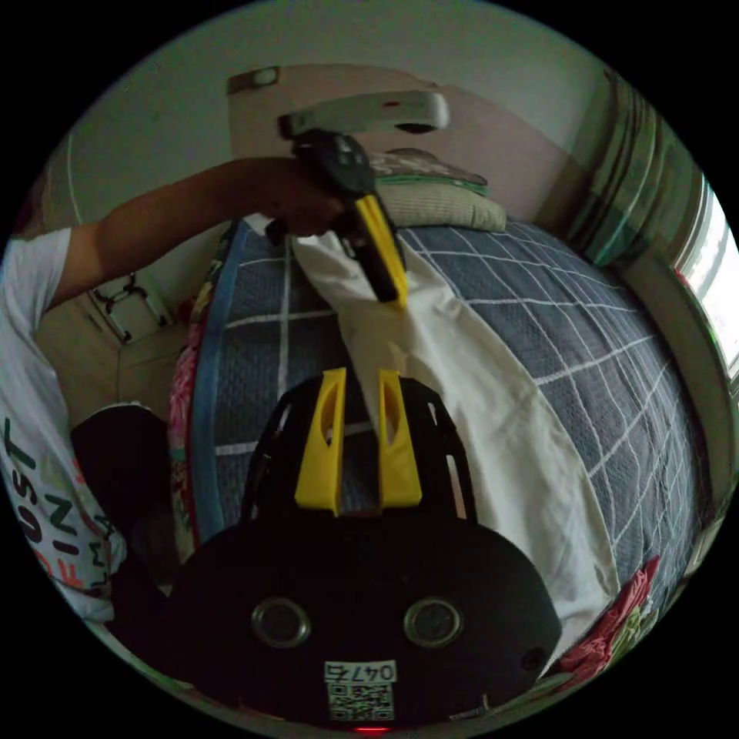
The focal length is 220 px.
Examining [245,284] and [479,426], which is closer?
[479,426]

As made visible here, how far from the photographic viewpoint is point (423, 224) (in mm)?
515

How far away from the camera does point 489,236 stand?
573mm

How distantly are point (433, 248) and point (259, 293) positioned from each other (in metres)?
0.415

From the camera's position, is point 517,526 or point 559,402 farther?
point 559,402

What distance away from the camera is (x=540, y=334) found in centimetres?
35.0

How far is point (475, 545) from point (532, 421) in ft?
0.888

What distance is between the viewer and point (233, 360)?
0.859 ft

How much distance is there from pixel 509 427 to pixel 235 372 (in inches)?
14.36

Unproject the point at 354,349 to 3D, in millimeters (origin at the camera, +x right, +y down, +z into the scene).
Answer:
(-19, -31, 262)

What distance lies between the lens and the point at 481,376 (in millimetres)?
273

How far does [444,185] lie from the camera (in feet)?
1.521

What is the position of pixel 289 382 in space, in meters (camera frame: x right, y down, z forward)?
(-0.100, 0.009, 0.255)

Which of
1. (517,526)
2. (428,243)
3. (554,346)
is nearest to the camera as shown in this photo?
(517,526)

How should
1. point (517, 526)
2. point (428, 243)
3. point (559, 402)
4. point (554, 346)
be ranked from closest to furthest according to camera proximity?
1. point (517, 526)
2. point (559, 402)
3. point (554, 346)
4. point (428, 243)

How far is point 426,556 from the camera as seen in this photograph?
0.133 feet

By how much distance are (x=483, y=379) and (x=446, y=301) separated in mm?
151

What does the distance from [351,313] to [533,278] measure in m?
0.559

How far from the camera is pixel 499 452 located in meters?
0.226

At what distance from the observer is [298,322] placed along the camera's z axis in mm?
301

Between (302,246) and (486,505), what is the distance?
1.614 feet

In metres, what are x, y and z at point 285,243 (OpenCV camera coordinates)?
(-0.191, -0.296, 0.414)

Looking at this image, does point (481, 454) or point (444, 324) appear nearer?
point (481, 454)
